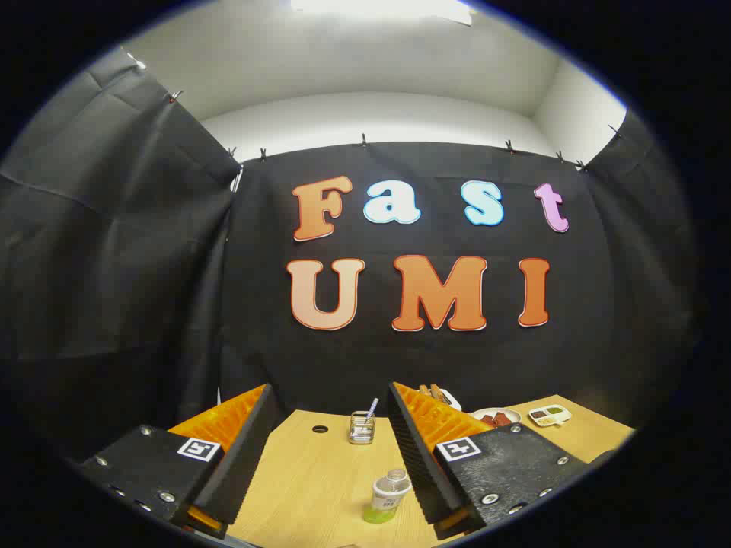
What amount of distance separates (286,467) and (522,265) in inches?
43.64

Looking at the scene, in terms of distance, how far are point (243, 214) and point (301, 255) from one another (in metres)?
0.39

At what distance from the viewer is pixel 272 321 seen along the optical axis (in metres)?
0.89

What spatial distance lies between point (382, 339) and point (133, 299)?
0.82 meters

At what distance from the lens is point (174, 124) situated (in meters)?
0.57

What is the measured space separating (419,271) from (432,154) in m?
0.69

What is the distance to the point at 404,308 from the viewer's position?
0.86 m

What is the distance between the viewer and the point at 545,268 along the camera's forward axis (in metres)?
0.86

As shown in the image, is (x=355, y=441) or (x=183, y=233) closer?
(x=355, y=441)

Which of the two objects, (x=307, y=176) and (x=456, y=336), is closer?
(x=456, y=336)

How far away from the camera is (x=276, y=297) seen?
2.999 ft

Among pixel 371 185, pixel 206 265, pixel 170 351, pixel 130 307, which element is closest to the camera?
pixel 130 307

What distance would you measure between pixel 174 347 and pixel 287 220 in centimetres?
73.4

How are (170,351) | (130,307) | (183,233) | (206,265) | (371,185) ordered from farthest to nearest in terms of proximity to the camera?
(371,185) → (206,265) → (183,233) → (170,351) → (130,307)

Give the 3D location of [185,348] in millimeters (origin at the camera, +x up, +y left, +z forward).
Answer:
(-303, 635, 683)

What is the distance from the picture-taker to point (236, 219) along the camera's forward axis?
40.04 inches

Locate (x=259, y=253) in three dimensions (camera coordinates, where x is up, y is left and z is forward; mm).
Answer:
(100, 436, 964)

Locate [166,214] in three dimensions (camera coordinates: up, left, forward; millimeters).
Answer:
(246, 660, 623)

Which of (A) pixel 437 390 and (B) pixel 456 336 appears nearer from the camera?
(A) pixel 437 390

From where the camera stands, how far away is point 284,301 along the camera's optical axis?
2.984 feet

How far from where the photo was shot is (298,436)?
0.58 m

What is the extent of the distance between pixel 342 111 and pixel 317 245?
138.2cm

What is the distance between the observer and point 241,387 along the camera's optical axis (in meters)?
0.80
